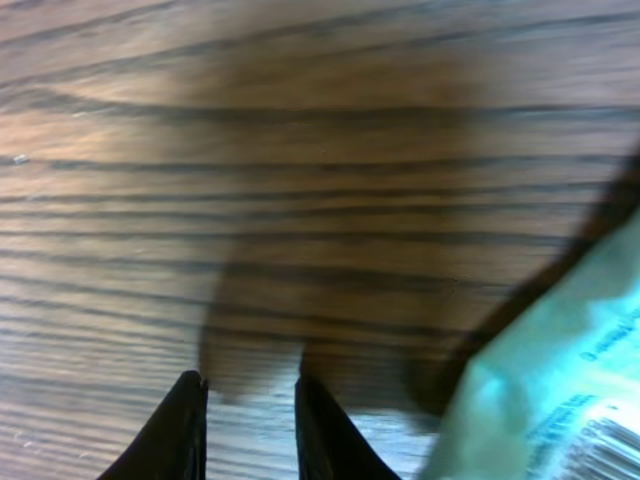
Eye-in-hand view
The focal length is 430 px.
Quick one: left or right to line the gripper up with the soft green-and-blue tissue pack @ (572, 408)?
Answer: Right.
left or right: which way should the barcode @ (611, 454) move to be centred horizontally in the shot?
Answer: Left.
